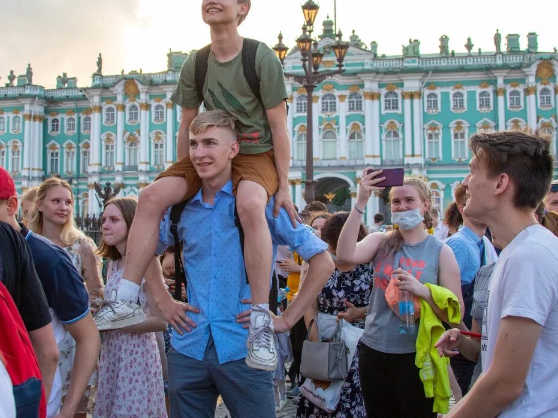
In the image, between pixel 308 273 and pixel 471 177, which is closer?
pixel 471 177

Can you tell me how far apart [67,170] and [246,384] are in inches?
1979

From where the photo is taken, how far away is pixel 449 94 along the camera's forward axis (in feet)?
141

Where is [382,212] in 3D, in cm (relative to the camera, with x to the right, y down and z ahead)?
(661, 21, 4095)

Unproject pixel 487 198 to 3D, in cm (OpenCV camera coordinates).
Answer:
(79, -4, 243)

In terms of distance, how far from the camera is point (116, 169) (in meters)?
47.4

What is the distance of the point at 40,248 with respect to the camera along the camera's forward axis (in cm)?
283

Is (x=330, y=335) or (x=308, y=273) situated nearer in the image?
(x=308, y=273)

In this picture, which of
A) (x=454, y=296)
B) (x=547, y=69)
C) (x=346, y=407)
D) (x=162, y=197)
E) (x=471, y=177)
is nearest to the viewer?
(x=471, y=177)

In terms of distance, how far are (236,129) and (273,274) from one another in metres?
0.75

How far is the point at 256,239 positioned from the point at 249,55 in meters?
0.95

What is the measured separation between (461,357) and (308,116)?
10944mm

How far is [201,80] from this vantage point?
10.9 ft

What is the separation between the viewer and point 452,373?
14.5ft

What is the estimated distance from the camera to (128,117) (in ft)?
156

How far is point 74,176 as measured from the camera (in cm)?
4993

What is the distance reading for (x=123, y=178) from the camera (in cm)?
4713

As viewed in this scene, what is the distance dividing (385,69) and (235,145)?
4134 cm

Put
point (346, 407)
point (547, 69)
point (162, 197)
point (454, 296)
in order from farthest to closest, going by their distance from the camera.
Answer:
1. point (547, 69)
2. point (346, 407)
3. point (454, 296)
4. point (162, 197)

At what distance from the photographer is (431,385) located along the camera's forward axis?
12.7 ft

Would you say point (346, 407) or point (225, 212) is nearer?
point (225, 212)

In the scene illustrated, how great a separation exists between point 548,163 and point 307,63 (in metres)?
14.2

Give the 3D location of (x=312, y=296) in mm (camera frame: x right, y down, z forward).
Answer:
(156, 406, 2996)
